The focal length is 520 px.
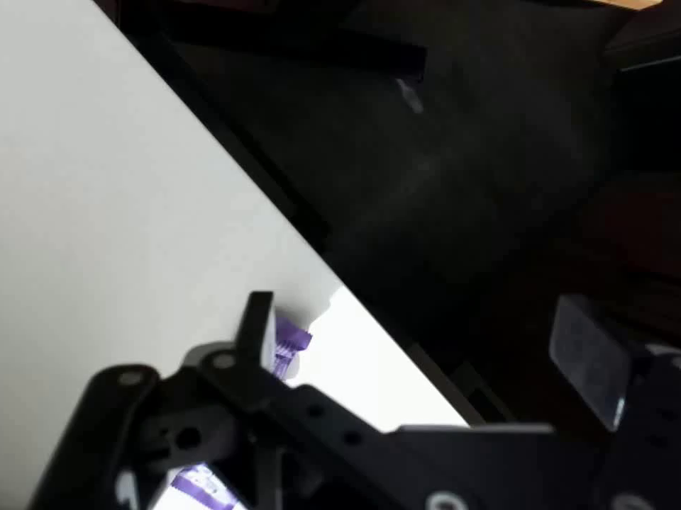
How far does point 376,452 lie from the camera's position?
8.1 cm

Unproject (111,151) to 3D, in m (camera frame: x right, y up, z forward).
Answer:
(-0.138, 0.062, 0.305)

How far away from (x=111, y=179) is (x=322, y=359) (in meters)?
0.18

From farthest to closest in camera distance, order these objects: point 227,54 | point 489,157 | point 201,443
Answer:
point 489,157 → point 227,54 → point 201,443

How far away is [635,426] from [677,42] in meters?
1.36

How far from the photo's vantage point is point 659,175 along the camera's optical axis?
50.58 inches

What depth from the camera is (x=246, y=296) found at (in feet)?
1.12

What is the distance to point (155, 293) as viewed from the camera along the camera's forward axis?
1.070 feet

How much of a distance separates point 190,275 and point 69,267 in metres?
0.07

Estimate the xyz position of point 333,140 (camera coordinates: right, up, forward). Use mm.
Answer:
(-19, 265, 1207)

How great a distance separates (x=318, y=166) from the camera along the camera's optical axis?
3.964 ft

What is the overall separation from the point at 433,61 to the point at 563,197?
494 mm

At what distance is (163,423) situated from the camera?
10.7 centimetres

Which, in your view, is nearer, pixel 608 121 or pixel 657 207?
pixel 657 207

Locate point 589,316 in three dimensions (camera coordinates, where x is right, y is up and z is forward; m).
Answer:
(0.067, -0.017, 0.143)

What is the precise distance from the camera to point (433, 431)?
0.10 meters

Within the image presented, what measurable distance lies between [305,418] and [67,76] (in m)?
0.28

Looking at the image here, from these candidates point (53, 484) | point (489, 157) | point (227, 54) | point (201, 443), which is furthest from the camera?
point (489, 157)

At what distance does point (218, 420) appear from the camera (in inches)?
4.42

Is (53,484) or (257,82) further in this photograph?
(257,82)

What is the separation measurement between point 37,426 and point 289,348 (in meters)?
0.17

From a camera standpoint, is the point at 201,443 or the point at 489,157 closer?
the point at 201,443

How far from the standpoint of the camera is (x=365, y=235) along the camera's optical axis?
127.3 cm
